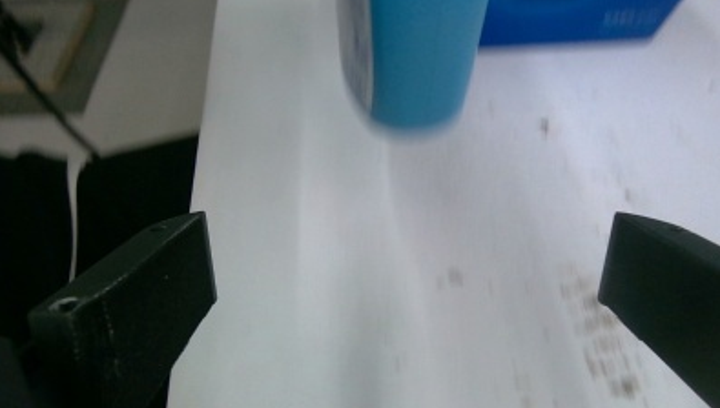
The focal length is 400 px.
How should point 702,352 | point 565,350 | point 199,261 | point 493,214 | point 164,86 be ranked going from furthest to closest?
point 164,86 > point 493,214 > point 565,350 > point 199,261 > point 702,352

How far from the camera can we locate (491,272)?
0.24 meters

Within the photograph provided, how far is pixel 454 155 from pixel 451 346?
13.2 centimetres

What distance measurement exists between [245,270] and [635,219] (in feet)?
0.67

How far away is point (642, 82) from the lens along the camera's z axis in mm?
316

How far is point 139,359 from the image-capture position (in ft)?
0.23

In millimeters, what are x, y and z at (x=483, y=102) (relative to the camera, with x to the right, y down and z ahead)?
(97, -79, 306)

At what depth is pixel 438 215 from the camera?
10.09 inches

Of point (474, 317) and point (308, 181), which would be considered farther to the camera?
point (308, 181)

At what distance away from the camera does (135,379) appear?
2.65 inches

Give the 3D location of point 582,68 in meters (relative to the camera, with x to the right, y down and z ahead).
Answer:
(0.186, -0.114, 0.325)

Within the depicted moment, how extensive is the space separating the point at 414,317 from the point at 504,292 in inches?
2.18

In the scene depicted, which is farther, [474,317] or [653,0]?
[653,0]

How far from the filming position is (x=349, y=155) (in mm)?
282

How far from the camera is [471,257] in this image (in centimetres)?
24.1

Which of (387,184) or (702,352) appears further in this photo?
(387,184)

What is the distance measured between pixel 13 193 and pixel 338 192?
0.27 metres

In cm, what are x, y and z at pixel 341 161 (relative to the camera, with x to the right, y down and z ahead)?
(-1.3, -3.0, 28.0)

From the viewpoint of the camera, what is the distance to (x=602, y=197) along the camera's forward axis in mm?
262

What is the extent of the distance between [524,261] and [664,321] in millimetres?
168

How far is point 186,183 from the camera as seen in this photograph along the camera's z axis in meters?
0.40

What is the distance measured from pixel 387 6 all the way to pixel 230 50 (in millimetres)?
181

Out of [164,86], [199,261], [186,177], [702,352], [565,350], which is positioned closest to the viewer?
[702,352]
